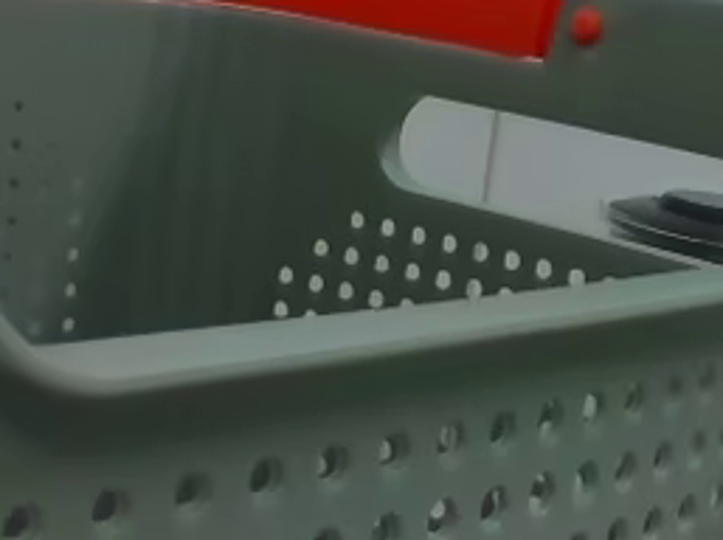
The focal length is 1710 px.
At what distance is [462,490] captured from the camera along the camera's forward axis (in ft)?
0.690

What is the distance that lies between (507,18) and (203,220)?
10.8 centimetres

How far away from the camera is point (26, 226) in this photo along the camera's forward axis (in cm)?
46.3

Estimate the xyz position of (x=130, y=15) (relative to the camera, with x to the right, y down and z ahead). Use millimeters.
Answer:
(-63, -69, 469)

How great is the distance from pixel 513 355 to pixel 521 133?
0.450 m

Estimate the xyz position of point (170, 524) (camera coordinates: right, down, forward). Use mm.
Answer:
(-20, 26, 175)

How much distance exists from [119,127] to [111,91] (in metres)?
0.011

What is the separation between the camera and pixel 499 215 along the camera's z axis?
1.460 feet

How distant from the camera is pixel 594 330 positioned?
0.727 feet

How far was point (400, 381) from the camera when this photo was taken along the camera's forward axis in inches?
7.64

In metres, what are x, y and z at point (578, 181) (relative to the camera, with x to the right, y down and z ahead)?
(0.087, -0.036, 0.684)

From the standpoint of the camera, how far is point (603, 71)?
0.422 metres

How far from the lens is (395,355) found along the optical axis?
188 mm

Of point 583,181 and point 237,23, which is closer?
point 237,23

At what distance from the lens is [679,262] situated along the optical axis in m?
0.410

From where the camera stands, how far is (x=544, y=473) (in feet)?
0.737

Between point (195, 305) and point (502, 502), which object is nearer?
point (502, 502)

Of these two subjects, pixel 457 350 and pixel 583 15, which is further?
pixel 583 15

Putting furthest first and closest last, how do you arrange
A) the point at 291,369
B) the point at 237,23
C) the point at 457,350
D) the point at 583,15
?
the point at 237,23 → the point at 583,15 → the point at 457,350 → the point at 291,369

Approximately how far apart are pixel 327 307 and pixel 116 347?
1.029 feet

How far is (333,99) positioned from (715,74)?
4.57 inches

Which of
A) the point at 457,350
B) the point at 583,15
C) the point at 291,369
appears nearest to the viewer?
the point at 291,369
